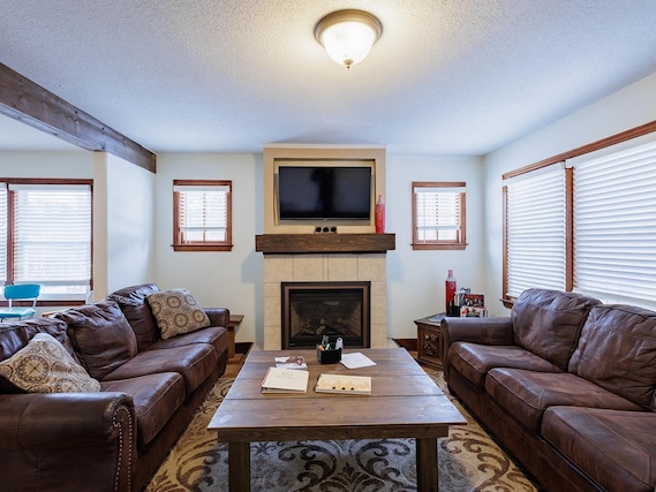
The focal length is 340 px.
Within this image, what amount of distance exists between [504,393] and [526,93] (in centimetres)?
217

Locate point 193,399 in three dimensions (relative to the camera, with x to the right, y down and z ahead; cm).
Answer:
(-102, 116, 254)

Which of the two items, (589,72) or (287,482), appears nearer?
(287,482)

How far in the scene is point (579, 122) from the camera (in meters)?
2.89

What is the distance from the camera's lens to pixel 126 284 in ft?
12.0

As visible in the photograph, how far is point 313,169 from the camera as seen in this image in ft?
12.7

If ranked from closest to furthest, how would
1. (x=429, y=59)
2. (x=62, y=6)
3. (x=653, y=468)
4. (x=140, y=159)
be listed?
1. (x=653, y=468)
2. (x=62, y=6)
3. (x=429, y=59)
4. (x=140, y=159)

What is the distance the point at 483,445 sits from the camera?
7.33 ft

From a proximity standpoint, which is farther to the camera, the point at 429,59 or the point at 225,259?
the point at 225,259

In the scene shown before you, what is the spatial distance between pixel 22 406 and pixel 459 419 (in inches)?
77.5

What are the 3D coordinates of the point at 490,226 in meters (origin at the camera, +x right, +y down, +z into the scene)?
(2.09, -0.25, 4.32)

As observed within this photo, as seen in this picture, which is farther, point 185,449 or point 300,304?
point 300,304

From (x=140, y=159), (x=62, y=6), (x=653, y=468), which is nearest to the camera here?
(x=653, y=468)

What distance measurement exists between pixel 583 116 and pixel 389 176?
2.08 m

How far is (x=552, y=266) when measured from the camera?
323 centimetres

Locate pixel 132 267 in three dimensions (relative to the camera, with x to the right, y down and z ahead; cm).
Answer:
(-218, 24, 376)

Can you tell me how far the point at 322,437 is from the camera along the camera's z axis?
5.14ft

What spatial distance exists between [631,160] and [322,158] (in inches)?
108

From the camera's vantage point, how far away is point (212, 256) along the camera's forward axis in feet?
14.1

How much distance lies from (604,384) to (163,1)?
3.16 metres

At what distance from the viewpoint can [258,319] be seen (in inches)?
170

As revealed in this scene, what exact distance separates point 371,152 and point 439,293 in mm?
2014

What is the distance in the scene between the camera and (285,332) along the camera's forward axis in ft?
12.6
